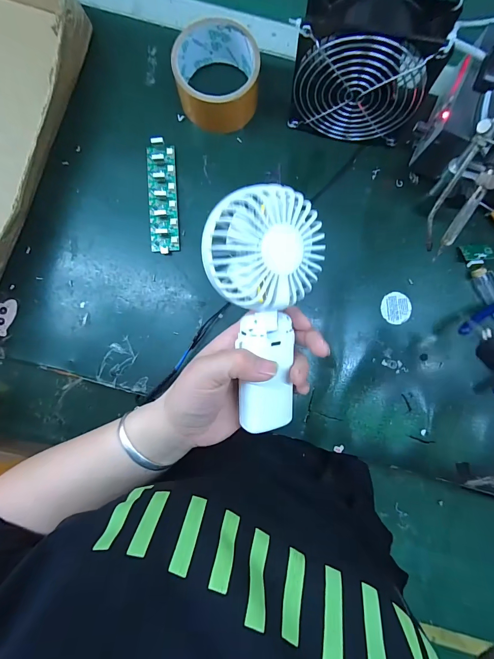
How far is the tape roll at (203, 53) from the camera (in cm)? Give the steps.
Edge pixels: (215, 17), (215, 132)
Actual size ≈ 12.2 cm
Size in pixels = 132 - 17 = 115 px
Focal length ≈ 330 px
Distance from the camera = focal length × actual size / size in pixels = 330 × 12.2 / 115 = 35.0 cm
